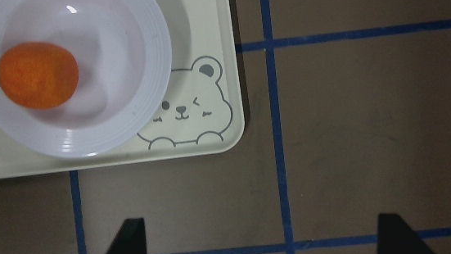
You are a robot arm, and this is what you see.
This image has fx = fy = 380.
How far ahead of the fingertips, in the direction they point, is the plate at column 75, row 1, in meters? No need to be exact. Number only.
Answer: 0.29
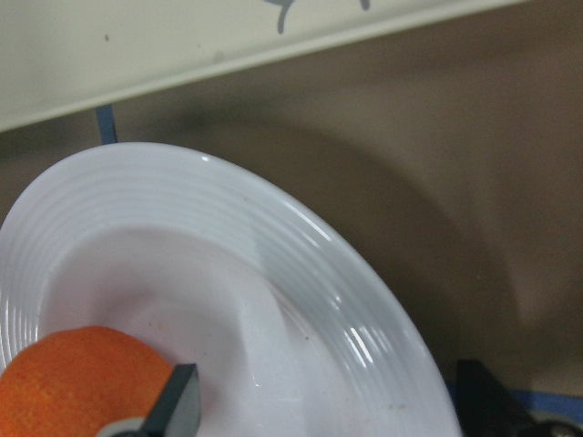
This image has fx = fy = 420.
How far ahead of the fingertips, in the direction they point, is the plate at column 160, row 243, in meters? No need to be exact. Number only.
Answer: 0.01
